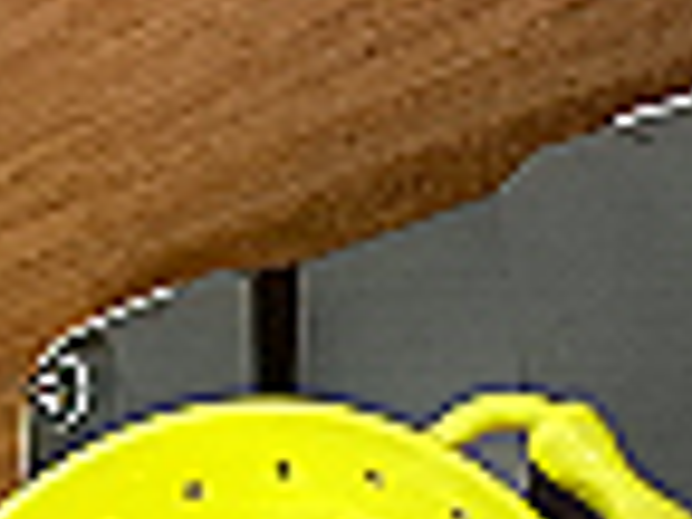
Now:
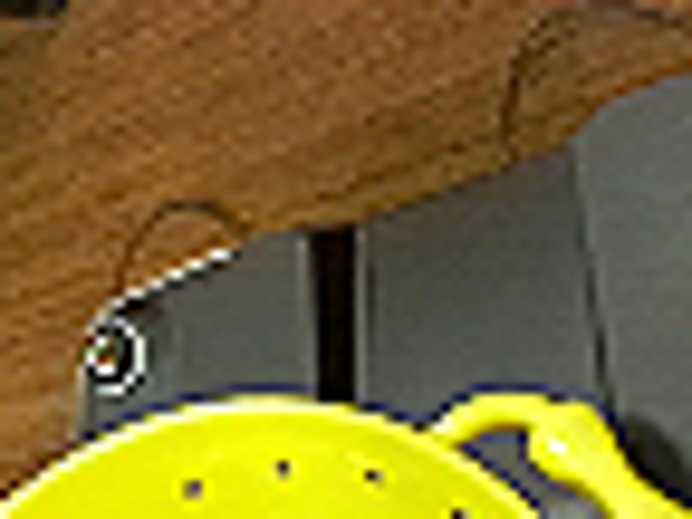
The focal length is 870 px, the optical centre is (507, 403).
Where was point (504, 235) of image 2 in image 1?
[440, 275]
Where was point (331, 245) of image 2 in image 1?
[272, 283]
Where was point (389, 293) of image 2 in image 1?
[329, 329]
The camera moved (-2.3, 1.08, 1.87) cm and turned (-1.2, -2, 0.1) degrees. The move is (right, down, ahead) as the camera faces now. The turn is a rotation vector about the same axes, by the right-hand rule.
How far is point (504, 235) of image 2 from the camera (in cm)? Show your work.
In image 1: (440, 275)
Lens distortion: small
Without the rotation = (440, 275) rotated by (1.2, 2, -0.1) degrees = (470, 257)
Disparity in x = 470 - 504 = -34 px
Pixels from centre = 470 - 507 = -37 px
Depth = (focal length × move right - pixels from centre × move ahead) / disparity = (870 × (-2.3) - (-37) × 1.87) / (-34) = (-2001 - (-69.19)) / (-34) = -1931.81 / (-34) = 56.8 cm
